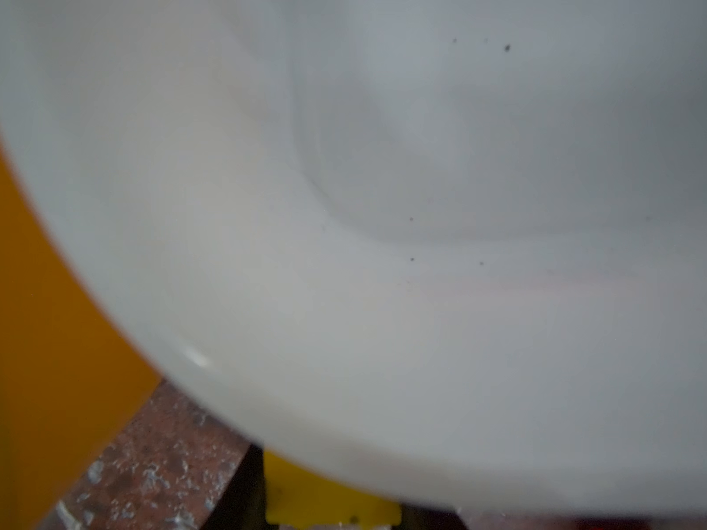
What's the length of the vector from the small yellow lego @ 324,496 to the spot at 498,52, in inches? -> 4.5
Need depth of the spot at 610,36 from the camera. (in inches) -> 3.2
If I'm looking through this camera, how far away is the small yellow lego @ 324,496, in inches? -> 2.8
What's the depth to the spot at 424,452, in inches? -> 3.0
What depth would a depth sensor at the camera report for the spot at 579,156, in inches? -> 3.3
